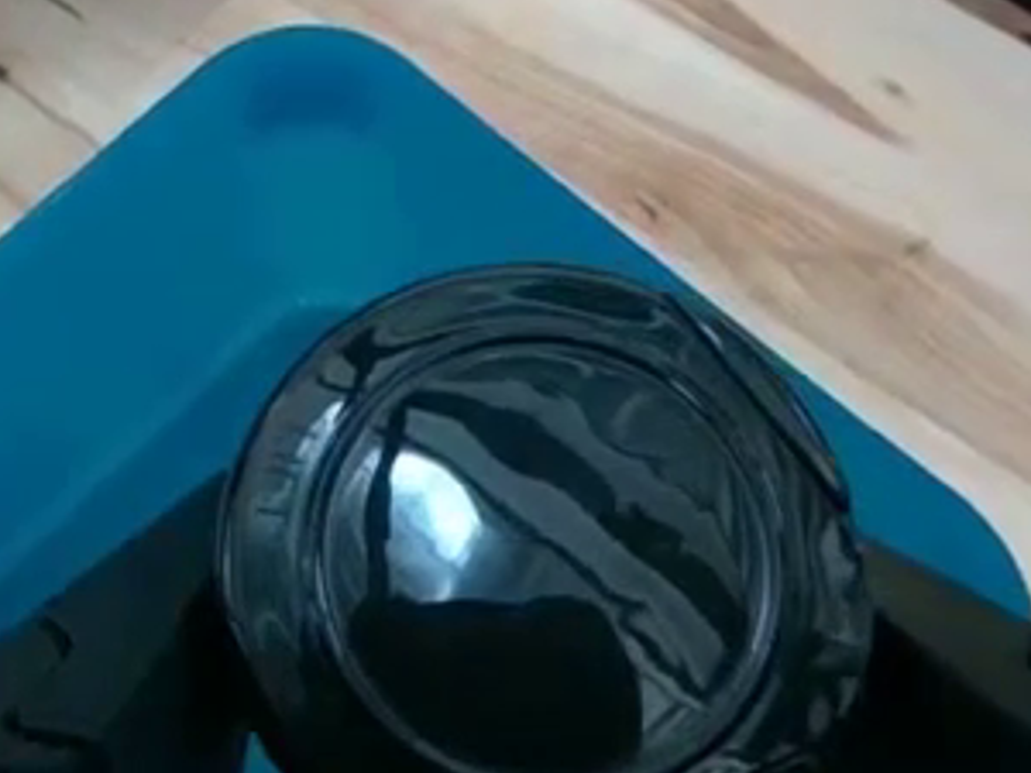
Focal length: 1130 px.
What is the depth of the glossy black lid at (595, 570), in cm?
7.8
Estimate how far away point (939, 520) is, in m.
0.129
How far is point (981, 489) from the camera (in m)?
0.200
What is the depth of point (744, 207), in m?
0.222
